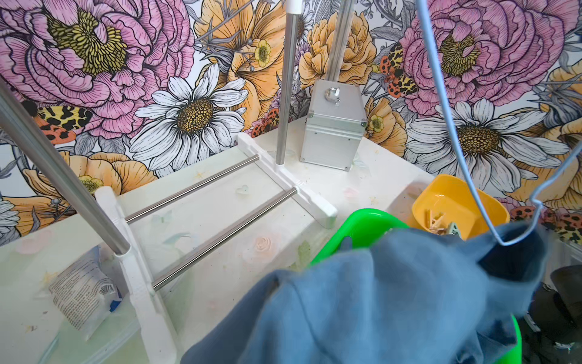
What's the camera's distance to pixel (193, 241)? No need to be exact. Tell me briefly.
That's 44 cm.
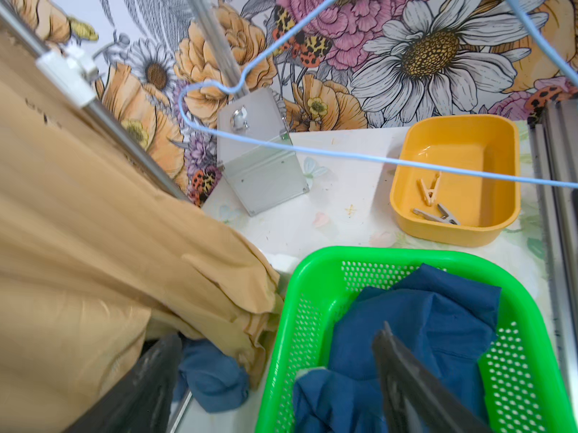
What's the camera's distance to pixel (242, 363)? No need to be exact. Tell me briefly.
That's 39 cm.
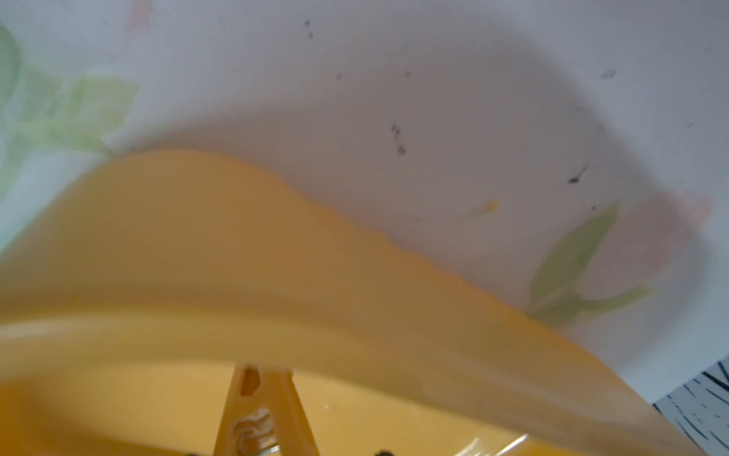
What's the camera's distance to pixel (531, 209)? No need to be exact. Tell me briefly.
That's 13 cm.
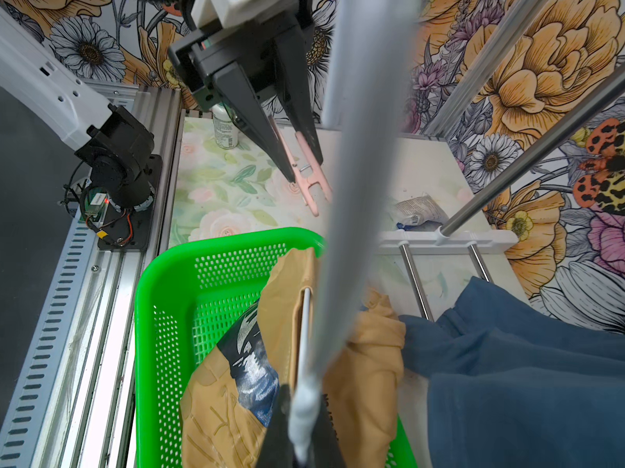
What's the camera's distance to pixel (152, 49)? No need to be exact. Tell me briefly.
That's 54 cm.
